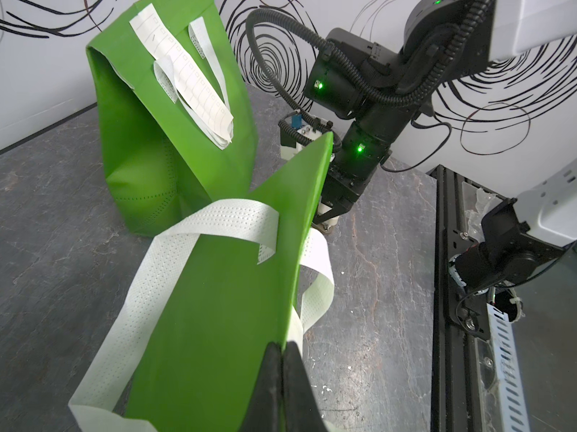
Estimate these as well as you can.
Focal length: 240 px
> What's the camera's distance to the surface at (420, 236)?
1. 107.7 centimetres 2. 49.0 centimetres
2
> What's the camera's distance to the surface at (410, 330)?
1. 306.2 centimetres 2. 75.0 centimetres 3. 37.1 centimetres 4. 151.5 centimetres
3
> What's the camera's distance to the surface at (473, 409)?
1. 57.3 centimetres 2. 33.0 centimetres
2
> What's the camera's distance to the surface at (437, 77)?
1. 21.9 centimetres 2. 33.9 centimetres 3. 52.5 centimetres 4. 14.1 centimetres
1
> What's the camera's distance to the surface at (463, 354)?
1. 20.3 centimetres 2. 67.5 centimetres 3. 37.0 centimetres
3
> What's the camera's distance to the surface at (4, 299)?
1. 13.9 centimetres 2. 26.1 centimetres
2
